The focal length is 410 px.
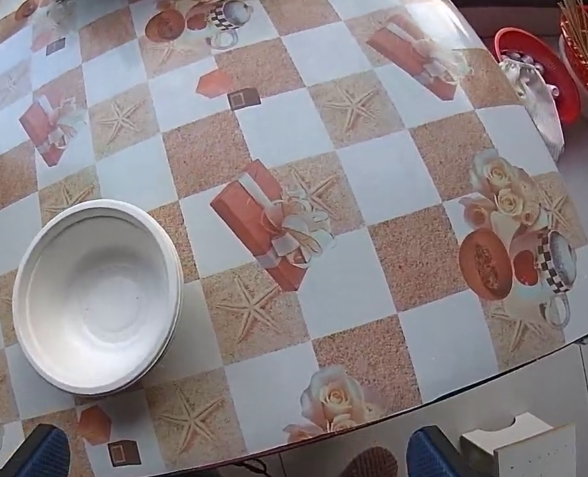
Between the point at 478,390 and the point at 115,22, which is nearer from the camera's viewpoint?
the point at 115,22

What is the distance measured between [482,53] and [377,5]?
0.355 feet

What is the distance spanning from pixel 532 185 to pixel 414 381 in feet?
0.601

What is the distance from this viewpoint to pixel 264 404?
265mm

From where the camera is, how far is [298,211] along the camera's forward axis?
304mm

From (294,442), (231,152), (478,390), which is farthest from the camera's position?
(478,390)

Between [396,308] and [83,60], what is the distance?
382mm

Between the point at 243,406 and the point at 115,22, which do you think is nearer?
the point at 243,406

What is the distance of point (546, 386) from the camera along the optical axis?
2.505 ft

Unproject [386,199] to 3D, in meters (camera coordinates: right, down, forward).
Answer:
(0.069, -0.030, 0.304)

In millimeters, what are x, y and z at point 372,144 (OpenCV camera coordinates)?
(62, -75, 317)

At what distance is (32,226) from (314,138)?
0.836 feet

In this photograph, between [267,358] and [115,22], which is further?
[115,22]

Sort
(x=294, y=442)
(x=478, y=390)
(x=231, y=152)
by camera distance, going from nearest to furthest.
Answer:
(x=294, y=442), (x=231, y=152), (x=478, y=390)

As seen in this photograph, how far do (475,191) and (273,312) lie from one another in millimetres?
180

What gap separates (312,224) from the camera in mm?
301

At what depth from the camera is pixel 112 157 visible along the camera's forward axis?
32.7 cm

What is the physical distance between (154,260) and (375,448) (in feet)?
2.227

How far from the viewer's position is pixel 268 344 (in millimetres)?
279

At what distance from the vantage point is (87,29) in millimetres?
379

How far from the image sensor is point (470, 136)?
30.9cm

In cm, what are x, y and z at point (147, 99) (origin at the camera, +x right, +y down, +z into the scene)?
(-12.7, -13.0, 34.1)

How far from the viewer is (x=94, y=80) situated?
35.4 centimetres
